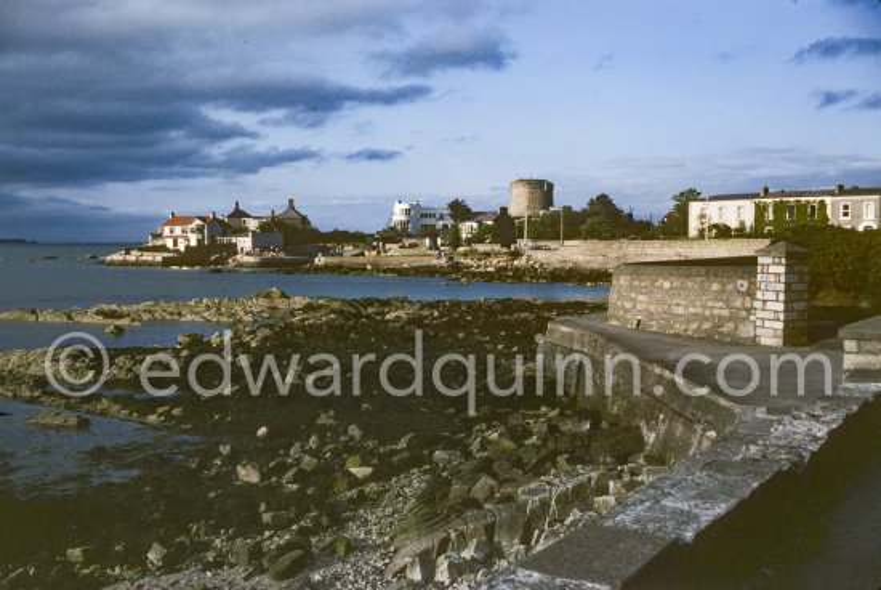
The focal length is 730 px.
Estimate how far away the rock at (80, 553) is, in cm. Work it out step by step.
Edge pixels: (65, 557), (96, 552)
True size ≈ 35.3 cm
Apparent size = sqrt((96 - 65)^2 + (557 - 552)^2) = 31 px
Depth = focal length * true size / apparent size = 730 * 35.3 / 31 = 831.3 cm
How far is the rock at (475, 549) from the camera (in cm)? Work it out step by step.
Edge pixels: (481, 539), (469, 560)
True size ≈ 23.9 cm
Apparent size = sqrt((481 - 469)^2 + (560 - 539)^2) = 24 px
Depth = focal length * true size / apparent size = 730 * 23.9 / 24 = 727.0 cm
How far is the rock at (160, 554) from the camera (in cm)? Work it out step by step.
Edge pixels: (146, 555), (175, 555)
True size ≈ 31.9 cm
Apparent size = 175 - 146 = 29 px
Depth = focal length * true size / apparent size = 730 * 31.9 / 29 = 803.0 cm
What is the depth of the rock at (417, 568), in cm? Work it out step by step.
Edge pixels: (405, 568), (434, 568)
True size ≈ 27.6 cm
Apparent size = 434 - 405 = 29 px
Depth = focal length * true size / apparent size = 730 * 27.6 / 29 = 694.8 cm
